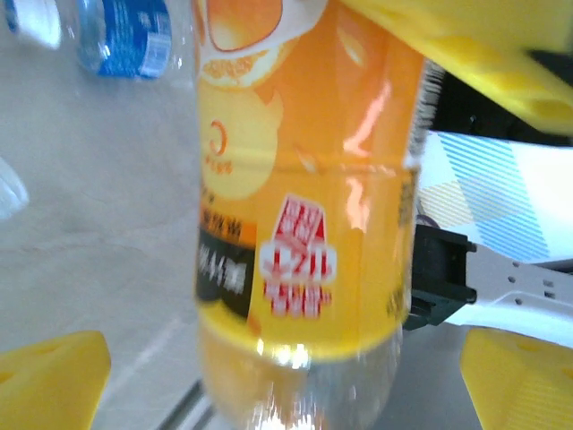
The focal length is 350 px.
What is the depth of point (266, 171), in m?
0.07
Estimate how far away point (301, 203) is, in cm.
7.3
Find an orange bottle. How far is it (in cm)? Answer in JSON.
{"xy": [317, 109], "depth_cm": 6.8}
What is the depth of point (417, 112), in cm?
7.5
